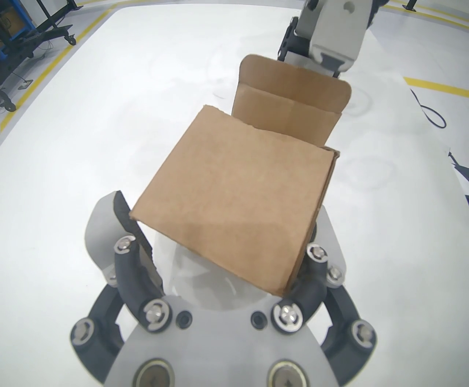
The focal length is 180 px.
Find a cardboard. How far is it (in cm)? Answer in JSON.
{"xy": [238, 192], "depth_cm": 9.3}
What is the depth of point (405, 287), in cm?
14.1
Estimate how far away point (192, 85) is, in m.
0.256
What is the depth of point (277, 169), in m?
0.099
